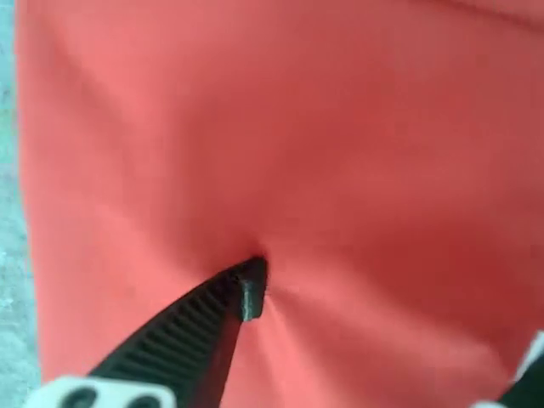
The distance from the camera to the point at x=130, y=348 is 86 millimetres.
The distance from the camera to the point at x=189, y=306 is 102 millimetres.
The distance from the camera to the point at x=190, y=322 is 97 millimetres.
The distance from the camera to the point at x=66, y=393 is 69 millimetres.
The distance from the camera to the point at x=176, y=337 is 92 millimetres.
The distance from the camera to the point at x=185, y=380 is 81 millimetres.
